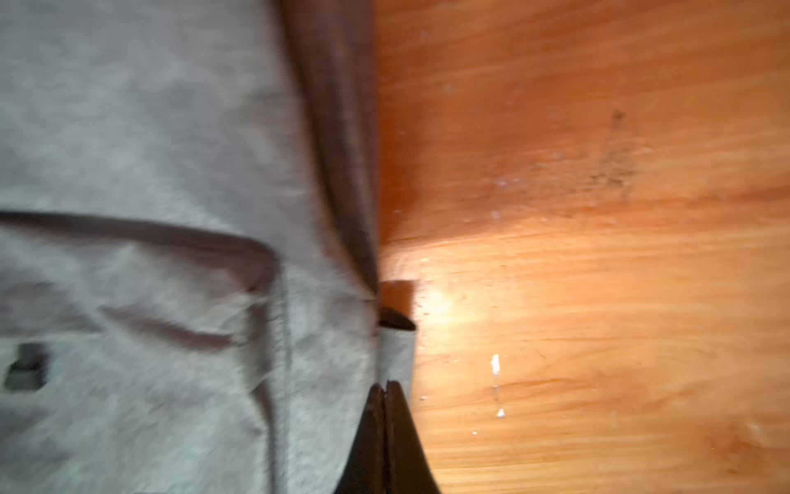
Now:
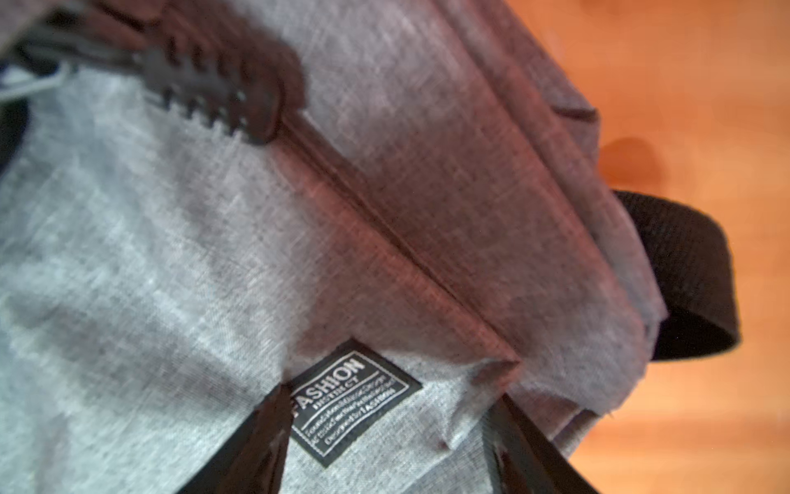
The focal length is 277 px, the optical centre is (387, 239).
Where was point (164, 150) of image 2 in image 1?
out of view
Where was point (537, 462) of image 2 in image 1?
on the gripper
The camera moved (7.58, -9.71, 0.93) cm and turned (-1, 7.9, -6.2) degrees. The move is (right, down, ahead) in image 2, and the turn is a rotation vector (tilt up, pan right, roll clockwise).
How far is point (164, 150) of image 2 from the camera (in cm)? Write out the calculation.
In image 1: out of view, so can't triangulate
Estimated depth ≈ 6.0 cm
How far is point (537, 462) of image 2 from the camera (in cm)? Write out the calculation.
In image 1: it moves with the camera, so can't triangulate
Estimated depth ≈ 6.2 cm
